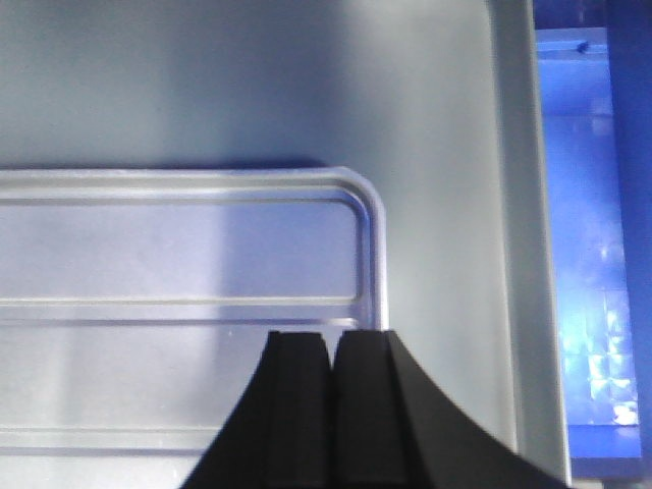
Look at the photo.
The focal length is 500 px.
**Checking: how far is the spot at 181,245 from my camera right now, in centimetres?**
Roughly 19.1 centimetres from the viewpoint.

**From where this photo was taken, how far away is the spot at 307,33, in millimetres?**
Around 212 millimetres.

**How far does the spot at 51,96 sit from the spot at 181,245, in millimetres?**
That's roughly 86 millimetres.

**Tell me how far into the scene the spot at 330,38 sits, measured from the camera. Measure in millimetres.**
It's about 213 millimetres away.

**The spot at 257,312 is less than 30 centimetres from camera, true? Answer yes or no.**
yes

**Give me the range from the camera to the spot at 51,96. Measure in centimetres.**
Its depth is about 20.8 centimetres.

